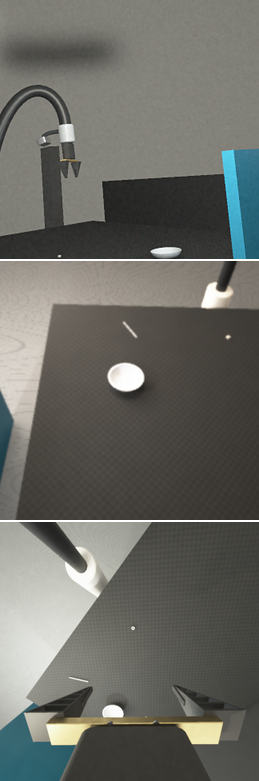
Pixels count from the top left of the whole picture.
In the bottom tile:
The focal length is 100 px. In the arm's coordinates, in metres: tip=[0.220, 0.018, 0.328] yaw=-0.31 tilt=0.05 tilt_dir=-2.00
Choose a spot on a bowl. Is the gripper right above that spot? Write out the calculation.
Bowl: at (112, 711)
Spot straight below the gripper: (131, 644)
Error right in the picture ≈ -0.091 m
Error up in the picture ≈ -0.306 m
Picture right, in the arm's axes = (cos(yaw), sin(yaw)) = (cos(-0.31), sin(-0.31)) = (0.952, -0.305)
Picture up, in the arm's axes = (-sin(yaw), cos(yaw)) = (0.305, 0.952)
Move = error right · picture right + error up · picture up = -0.091 · (0.952, -0.305) + (-0.306) · (0.305, 0.952) = (-0.180, -0.264) m
New position = tip + move = (0.220, 0.018) + (-0.180, -0.264) = (0.040, -0.246) m
Length of the move = √((-0.180)² + (-0.264)²) = 0.320 m
Lined up (within 0.02 m)? 0.320 ≥ 0.02, so no
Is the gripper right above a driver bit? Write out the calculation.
Driver bit: at (79, 679)
Spot straight below the gripper: (131, 644)
Error right in the picture ≈ -0.221 m
Error up in the picture ≈ -0.140 m
Picture right, in the arm's axes = (cos(yaw), sin(yaw)) = (cos(-0.31), sin(-0.31)) = (0.952, -0.305)
Picture up, in the arm's axes = (-sin(yaw), cos(yaw)) = (0.305, 0.952)
Move = error right · picture right + error up · picture up = -0.221 · (0.952, -0.305) + (-0.140) · (0.305, 0.952) = (-0.253, -0.066) m
New position = tip + move = (0.220, 0.018) + (-0.253, -0.066) = (-0.033, -0.048) m
Length of the move = √((-0.253)² + (-0.066)²) = 0.261 m
Lined up (within 0.02 m)? 0.261 ≥ 0.02, so no
